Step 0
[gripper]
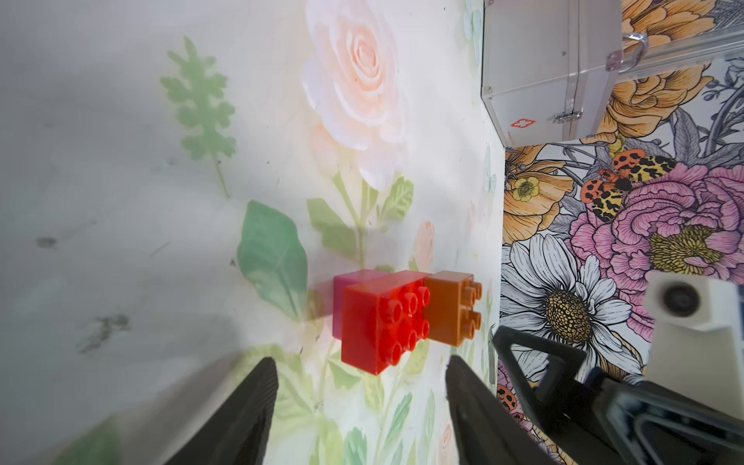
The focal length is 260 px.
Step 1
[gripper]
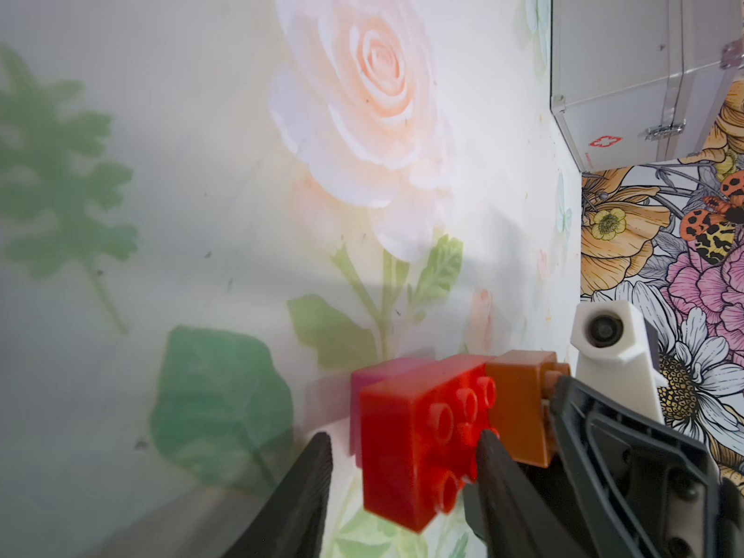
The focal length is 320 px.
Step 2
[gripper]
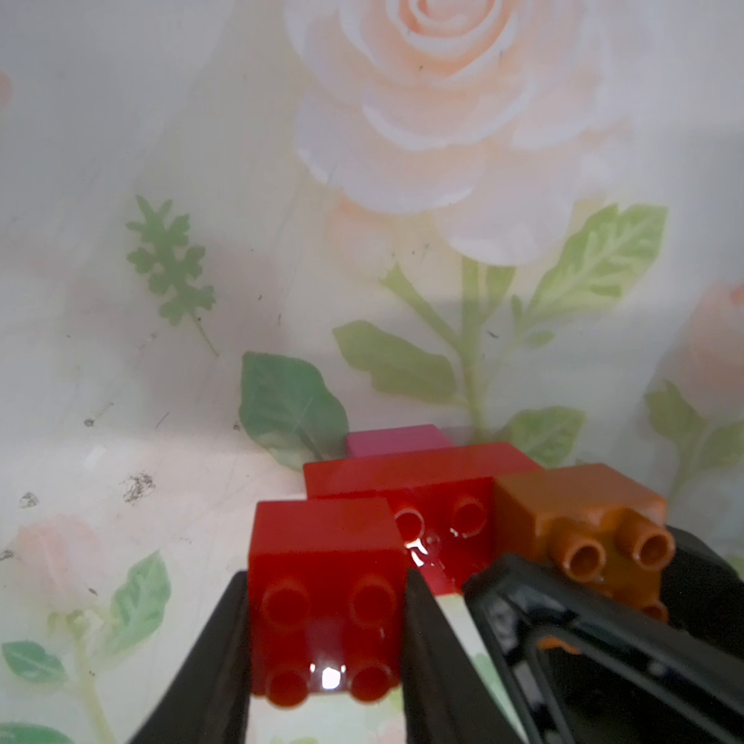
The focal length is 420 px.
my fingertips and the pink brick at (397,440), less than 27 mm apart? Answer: no
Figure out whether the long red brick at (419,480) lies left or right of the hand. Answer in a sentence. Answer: I'm going with right.
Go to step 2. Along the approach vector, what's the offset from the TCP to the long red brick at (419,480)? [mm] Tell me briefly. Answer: Estimated 24 mm.
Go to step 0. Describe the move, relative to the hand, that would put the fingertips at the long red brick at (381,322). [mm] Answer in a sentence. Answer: Move the gripper 7 mm right, 6 mm up and 17 mm forward.
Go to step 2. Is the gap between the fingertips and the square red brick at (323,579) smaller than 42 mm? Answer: yes
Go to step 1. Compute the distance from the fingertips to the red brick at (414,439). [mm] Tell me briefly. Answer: 18 mm.
